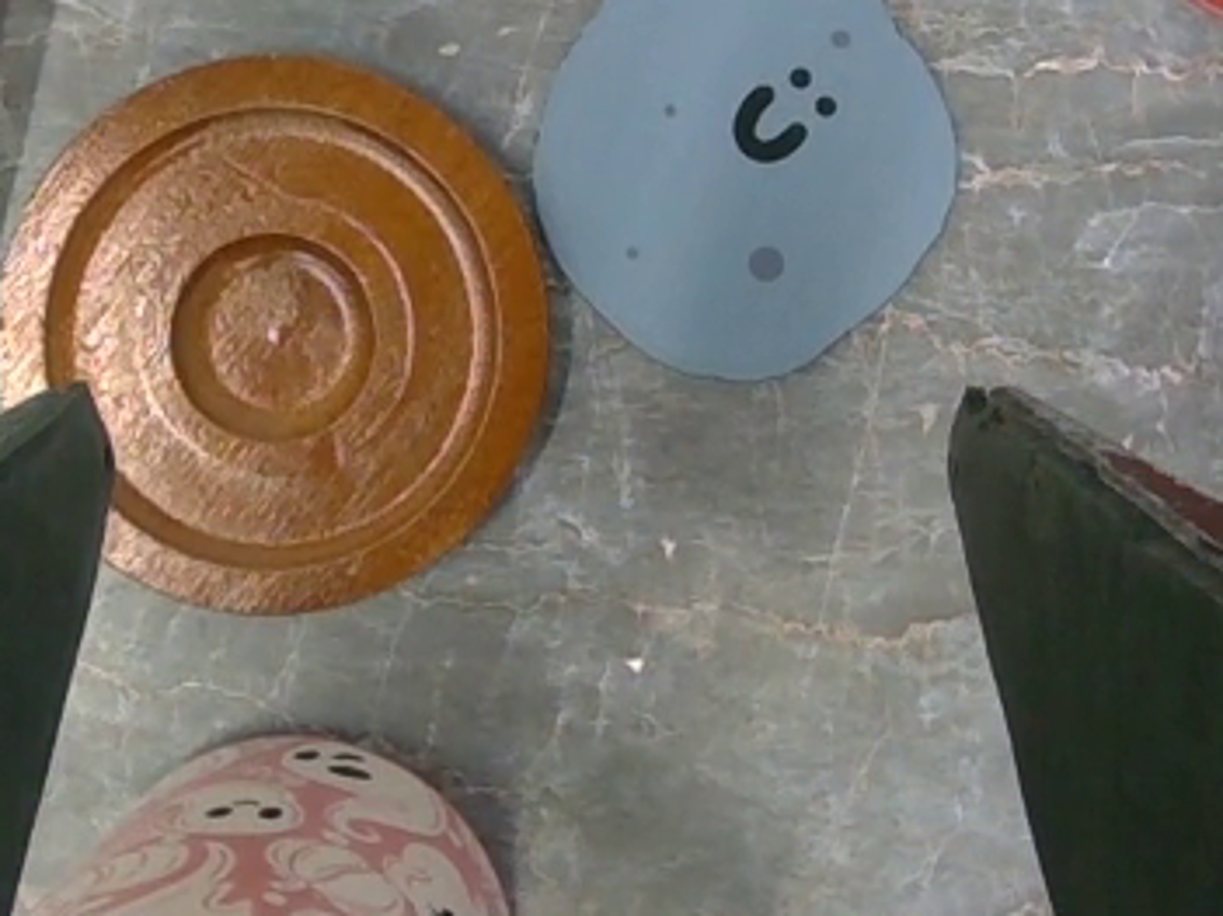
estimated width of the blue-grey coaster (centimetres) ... 8.3
